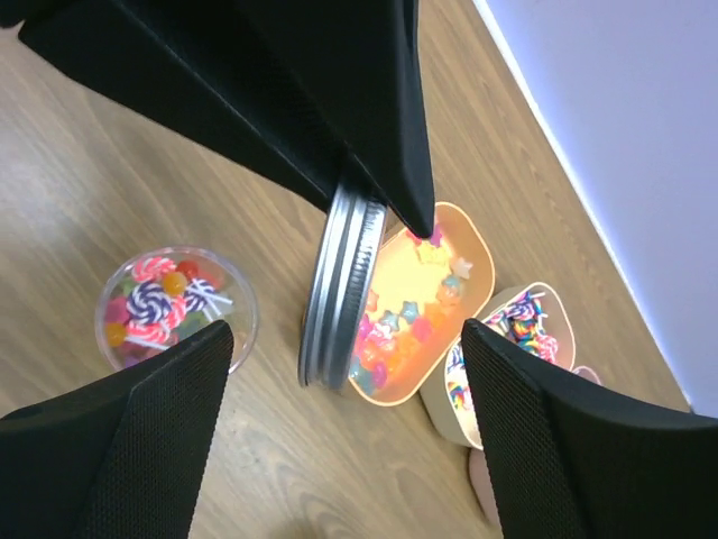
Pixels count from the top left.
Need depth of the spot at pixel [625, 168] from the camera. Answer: The spot at pixel [625, 168] lies at roughly 22.4 in from the camera.
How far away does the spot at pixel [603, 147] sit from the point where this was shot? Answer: From where the picture was taken, the spot at pixel [603, 147] is about 22.5 in away.
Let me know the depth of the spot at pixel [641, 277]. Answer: From where the picture was taken, the spot at pixel [641, 277] is about 25.1 in away.
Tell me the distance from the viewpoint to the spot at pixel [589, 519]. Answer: In camera coordinates, the spot at pixel [589, 519] has a depth of 2.7 in.
